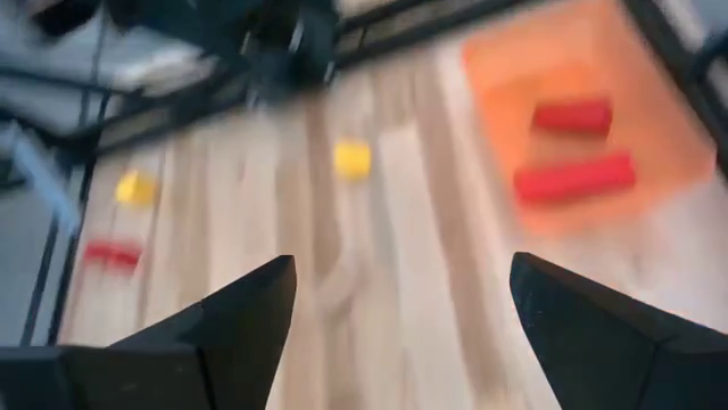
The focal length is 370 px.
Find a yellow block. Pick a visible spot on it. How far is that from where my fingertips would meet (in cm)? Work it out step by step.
Where the fingertips would meet: pixel (404, 271), depth ≈ 10.9 cm
Yellow block: pixel (134, 188), depth ≈ 48.2 cm
Forward = object depth - fingertip depth = 48.2 - 10.9 = 37.3 cm
Right of the fingertips ≈ -31.7 cm
Down from the fingertips ≈ -4.4 cm
Total distance = √(forward² + right² + down²) = √(37.3² + (-31.7)² + (-4.4)²) = 49.1 cm
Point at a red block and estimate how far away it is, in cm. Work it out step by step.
Location: (564, 181)
Opposite edges: (571, 163), (577, 198)
Size in the image = √((577 - 571)² + (198 - 163)²) = 36 px
Actual size ≈ 3.0 cm
Depth = focal length × actual size / size in the image = 370 × 3.0 / 36 = 30.8 cm
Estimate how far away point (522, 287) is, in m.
0.098
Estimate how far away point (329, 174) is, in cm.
41.7
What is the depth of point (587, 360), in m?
0.074
